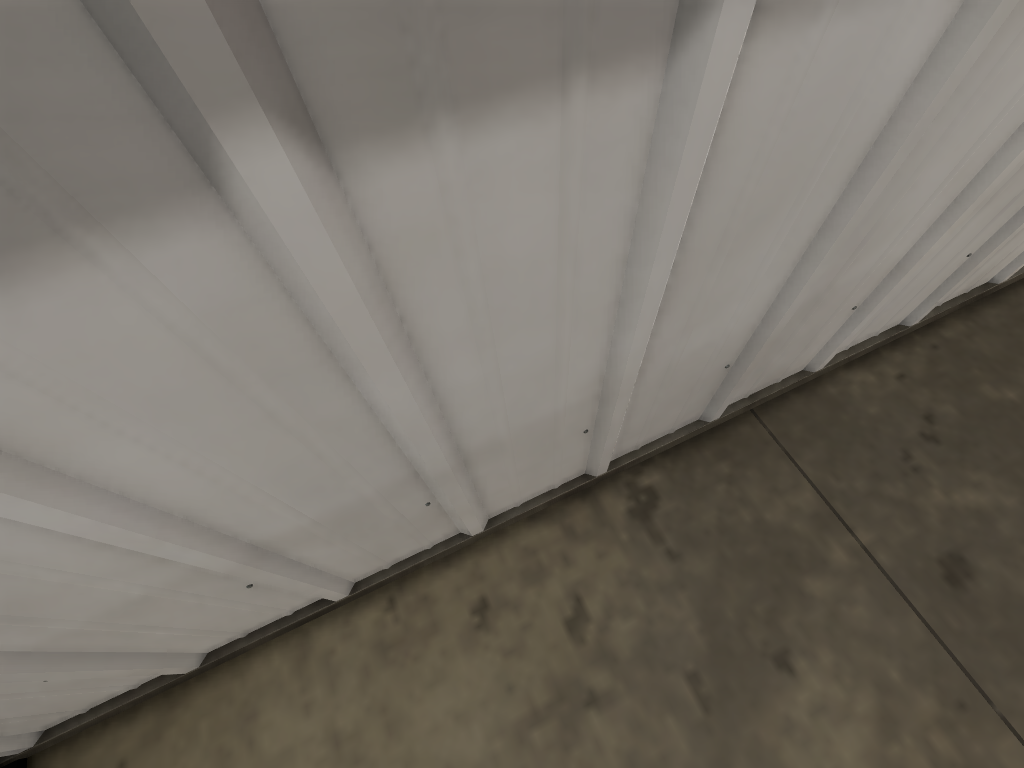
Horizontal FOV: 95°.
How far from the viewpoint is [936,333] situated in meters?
1.240

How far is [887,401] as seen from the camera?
3.782 feet

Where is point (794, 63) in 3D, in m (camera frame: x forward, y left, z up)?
(0.375, -0.227, 0.257)

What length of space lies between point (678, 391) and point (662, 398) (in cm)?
3.6

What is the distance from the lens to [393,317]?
403 mm

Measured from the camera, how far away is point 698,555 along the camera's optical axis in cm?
100.5

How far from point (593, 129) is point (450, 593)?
3.064 ft

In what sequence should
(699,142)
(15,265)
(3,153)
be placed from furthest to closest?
(699,142) > (15,265) > (3,153)

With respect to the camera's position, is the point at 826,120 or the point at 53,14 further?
the point at 826,120

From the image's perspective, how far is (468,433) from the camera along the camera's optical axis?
65.1 cm

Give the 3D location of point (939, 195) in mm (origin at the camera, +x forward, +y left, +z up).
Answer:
(689, -631, 278)

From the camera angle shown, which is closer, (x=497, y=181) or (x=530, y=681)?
(x=497, y=181)

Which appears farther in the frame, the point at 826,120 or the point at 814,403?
the point at 814,403

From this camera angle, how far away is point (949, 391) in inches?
45.47

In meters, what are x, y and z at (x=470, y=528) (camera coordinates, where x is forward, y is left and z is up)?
(0.957, 0.085, -0.296)

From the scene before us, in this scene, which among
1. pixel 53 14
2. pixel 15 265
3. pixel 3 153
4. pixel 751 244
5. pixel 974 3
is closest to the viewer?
pixel 53 14

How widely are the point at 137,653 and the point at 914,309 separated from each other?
69.70 inches

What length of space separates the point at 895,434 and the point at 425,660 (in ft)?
3.877

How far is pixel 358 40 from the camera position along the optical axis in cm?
24.0

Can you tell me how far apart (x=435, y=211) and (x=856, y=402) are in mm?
1233

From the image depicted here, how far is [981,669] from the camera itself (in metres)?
0.872

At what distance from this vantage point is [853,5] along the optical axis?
0.355m

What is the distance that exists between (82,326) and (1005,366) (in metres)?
1.756
